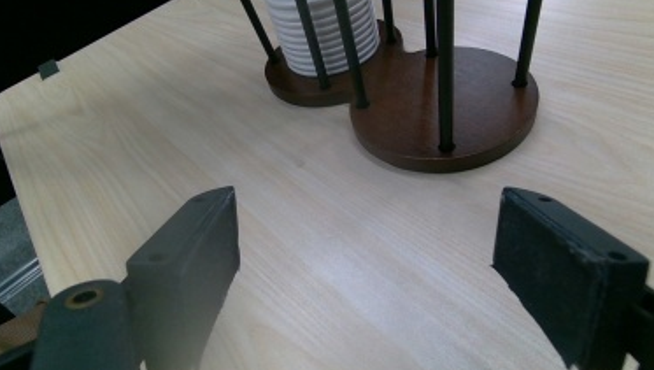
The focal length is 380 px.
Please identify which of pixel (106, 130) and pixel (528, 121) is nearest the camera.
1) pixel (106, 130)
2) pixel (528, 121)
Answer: 2
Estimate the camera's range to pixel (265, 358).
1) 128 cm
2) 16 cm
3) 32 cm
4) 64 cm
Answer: 2
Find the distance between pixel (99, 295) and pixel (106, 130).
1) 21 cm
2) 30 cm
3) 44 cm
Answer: 2
